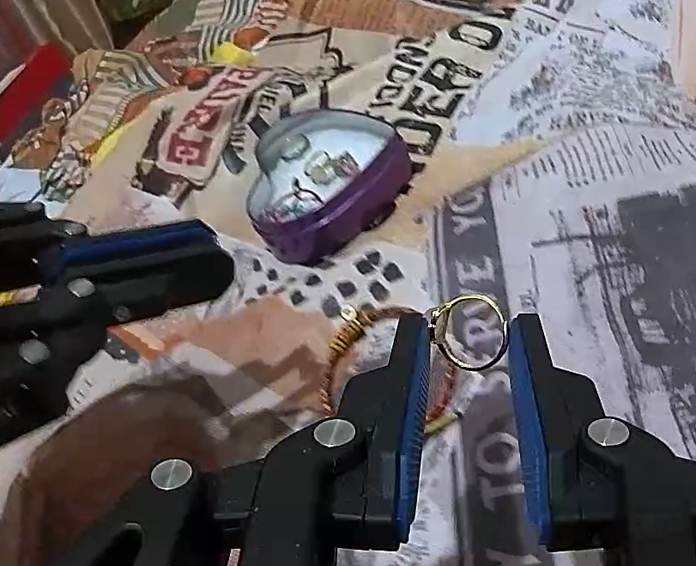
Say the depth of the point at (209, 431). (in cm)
20.6 cm
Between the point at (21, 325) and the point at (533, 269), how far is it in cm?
18.7 cm
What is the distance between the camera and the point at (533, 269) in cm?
21.2 cm
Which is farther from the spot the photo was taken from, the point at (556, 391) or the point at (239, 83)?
the point at (239, 83)
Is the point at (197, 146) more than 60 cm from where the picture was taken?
no
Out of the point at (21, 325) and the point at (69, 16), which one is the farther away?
the point at (69, 16)
